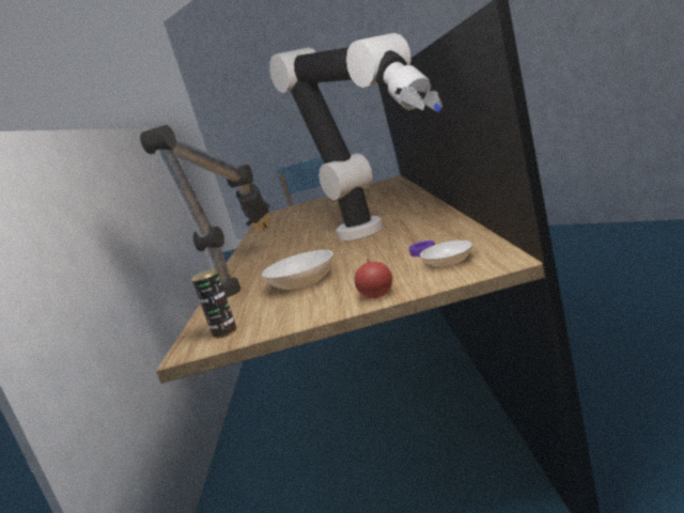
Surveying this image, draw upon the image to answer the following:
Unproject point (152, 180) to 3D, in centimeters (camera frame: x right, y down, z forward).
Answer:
(-76.1, -30.7, 209.6)

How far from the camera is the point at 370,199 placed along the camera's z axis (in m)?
2.19

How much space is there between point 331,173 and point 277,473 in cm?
99.0

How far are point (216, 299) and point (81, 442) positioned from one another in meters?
0.48

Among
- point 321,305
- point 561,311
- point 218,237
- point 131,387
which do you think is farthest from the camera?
point 131,387

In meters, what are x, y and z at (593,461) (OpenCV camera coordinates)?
(0.670, 0.545, 1.391)

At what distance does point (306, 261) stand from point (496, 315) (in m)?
0.55

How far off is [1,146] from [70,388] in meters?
0.57

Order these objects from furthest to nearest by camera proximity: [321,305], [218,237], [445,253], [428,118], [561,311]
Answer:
[428,118], [218,237], [445,253], [321,305], [561,311]

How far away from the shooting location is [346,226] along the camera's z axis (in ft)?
5.22

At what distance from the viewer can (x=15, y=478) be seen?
216.6cm

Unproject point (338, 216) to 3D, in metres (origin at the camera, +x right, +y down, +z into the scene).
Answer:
(-0.014, -0.154, 2.010)

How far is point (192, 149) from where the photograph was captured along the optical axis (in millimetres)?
1275

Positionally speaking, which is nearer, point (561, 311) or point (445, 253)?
point (561, 311)

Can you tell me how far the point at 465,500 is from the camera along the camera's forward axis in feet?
4.54

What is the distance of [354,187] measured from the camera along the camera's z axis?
1.54 metres

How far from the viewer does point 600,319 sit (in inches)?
82.56

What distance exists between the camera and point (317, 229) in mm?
1877

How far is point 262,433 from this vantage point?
6.475 ft

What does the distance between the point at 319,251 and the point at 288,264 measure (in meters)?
0.09

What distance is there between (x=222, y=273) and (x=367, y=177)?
51.7 cm

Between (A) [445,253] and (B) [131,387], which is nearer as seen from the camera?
(A) [445,253]

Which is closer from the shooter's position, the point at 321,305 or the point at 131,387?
the point at 321,305
